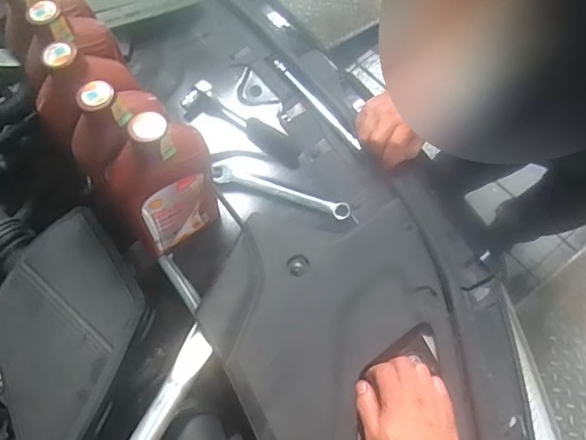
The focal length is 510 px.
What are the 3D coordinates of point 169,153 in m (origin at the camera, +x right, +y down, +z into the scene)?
(-0.127, -0.069, 0.523)

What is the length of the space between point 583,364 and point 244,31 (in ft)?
3.87

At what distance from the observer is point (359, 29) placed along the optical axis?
6.019ft

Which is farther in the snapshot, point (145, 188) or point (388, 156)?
point (388, 156)

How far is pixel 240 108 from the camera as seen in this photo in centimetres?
78.5

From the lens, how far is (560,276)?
142.8 centimetres

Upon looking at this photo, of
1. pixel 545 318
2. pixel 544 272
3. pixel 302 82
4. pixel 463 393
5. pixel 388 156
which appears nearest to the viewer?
pixel 463 393

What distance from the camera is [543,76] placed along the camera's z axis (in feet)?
2.85

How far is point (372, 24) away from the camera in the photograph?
1846 mm

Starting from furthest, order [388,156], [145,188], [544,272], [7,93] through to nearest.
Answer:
[544,272] → [7,93] → [388,156] → [145,188]

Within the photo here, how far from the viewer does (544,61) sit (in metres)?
0.86

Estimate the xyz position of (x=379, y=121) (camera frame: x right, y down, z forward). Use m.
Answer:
(0.122, -0.139, 0.721)

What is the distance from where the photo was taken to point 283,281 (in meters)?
0.66

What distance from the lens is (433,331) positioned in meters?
0.65

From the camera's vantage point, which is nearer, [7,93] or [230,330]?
[230,330]

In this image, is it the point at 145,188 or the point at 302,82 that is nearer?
the point at 145,188

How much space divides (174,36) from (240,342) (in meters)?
0.53

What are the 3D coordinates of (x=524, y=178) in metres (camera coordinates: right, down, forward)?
(0.720, -0.129, 1.576)

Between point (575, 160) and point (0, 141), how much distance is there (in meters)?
1.08

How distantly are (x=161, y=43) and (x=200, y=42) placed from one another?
64 millimetres

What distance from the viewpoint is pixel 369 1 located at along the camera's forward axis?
189.7cm

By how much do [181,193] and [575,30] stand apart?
0.65 m

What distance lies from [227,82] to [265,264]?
1.031 ft
